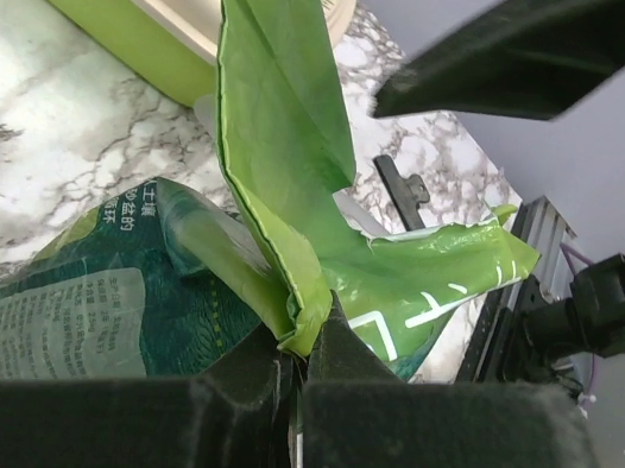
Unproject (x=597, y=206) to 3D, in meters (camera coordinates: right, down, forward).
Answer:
(0.458, -0.045, 0.727)

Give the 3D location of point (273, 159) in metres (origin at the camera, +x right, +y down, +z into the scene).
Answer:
(-0.011, -0.021, 0.134)

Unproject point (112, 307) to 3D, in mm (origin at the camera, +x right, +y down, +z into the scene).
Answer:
(-63, 23, 148)

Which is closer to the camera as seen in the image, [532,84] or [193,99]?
[532,84]

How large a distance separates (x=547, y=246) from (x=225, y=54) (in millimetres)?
708

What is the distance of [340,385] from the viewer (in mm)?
35

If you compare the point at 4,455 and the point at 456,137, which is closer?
the point at 4,455

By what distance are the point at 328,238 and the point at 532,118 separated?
0.08m

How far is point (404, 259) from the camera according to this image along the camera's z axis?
7.07 inches

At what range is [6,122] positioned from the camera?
299 mm

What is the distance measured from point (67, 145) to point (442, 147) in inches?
18.82

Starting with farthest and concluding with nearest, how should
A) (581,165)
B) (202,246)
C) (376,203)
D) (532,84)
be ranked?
1. (581,165)
2. (376,203)
3. (532,84)
4. (202,246)

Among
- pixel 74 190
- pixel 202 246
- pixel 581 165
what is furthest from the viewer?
pixel 581 165

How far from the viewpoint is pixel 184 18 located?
12.32 inches

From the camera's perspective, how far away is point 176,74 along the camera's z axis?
352 mm

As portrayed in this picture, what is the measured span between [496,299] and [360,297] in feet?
1.49

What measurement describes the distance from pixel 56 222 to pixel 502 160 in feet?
2.22

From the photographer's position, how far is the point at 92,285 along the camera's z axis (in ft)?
0.51

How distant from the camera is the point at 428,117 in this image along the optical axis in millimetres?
658

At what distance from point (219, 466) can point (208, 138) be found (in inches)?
14.70

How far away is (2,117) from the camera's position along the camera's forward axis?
29.9 centimetres

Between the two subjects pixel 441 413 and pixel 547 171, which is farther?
pixel 547 171

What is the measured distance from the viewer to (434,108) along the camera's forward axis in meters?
0.13
